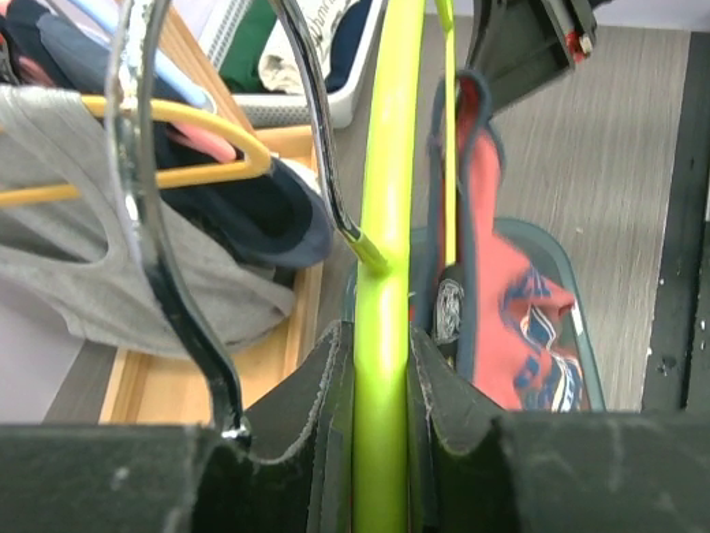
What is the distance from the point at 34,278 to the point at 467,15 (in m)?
0.72

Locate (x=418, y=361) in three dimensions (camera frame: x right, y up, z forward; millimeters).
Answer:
(13, -19, 109)

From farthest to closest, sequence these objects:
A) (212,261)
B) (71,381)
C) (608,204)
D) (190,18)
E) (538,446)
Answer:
1. (190,18)
2. (71,381)
3. (608,204)
4. (212,261)
5. (538,446)

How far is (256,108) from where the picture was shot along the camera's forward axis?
29.13 inches

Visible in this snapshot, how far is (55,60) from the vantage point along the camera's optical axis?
284 mm

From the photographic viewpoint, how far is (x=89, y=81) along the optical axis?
0.28m

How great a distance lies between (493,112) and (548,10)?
0.236ft

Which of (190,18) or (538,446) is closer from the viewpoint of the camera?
(538,446)

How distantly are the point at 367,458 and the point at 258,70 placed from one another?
2.485 feet

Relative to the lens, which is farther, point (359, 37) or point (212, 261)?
point (359, 37)

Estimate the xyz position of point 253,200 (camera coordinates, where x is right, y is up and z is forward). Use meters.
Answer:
(-0.085, 0.055, 0.456)

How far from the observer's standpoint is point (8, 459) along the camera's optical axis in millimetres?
34

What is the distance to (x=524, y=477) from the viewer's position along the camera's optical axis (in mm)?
33

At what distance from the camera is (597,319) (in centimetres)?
59.6

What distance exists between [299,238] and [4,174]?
0.24 m

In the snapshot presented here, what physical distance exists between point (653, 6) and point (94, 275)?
0.81 meters

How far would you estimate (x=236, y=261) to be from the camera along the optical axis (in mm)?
502

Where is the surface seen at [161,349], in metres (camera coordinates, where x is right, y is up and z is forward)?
(-0.201, -0.086, 0.572)

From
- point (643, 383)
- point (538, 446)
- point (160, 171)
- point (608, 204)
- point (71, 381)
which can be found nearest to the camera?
point (538, 446)

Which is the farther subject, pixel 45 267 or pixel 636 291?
pixel 636 291

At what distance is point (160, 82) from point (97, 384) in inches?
21.95

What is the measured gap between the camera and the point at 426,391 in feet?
0.30

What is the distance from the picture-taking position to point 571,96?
2.412ft
